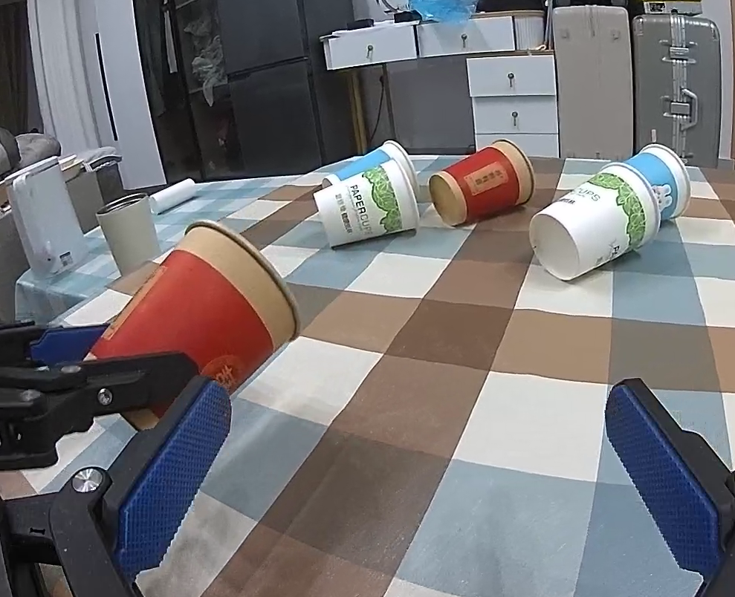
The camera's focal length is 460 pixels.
Depth estimate for the surface at (x=122, y=210), please. Use centimetres. Leave out the unit.
=> 57
Depth estimate for the surface at (x=313, y=568), please. Use centimetres. Leave out the unit.
=> 16
Depth estimate for the surface at (x=548, y=548), please. Use centimetres. Leave out the unit.
=> 15
Depth estimate for the surface at (x=299, y=477), please. Use centimetres. Leave out the unit.
=> 20
Depth estimate for the surface at (x=204, y=139), please. Use centimetres. Leave out the unit.
=> 246
Depth estimate for the surface at (x=672, y=569), please. Use centimetres. Leave out the unit.
=> 12
